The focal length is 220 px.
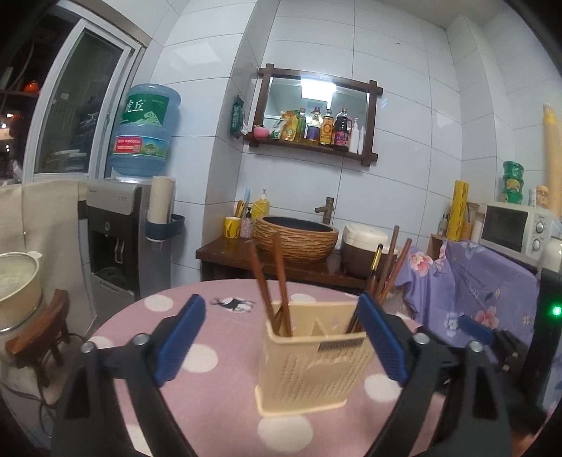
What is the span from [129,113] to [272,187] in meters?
0.865

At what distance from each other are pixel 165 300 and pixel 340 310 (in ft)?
1.301

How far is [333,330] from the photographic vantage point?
268 millimetres

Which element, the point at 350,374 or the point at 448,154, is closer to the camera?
the point at 350,374

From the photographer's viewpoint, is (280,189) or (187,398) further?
(280,189)

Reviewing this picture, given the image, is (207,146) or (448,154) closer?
(207,146)

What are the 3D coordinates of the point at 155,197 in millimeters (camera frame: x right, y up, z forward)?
(-443, 134, 654)

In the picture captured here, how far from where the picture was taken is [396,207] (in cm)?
117.9

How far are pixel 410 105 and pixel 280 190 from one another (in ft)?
3.460

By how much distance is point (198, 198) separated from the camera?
0.870 m

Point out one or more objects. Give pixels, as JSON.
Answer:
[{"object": "microwave", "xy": [513, 229]}]

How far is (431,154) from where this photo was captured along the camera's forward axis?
3.541ft

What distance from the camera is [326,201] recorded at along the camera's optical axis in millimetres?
1128

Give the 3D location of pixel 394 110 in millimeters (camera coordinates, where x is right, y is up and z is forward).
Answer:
(713, 791, 1056)

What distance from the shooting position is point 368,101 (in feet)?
3.415

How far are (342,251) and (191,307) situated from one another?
0.815 meters

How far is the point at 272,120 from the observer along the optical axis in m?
1.159

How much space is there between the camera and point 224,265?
0.865 metres
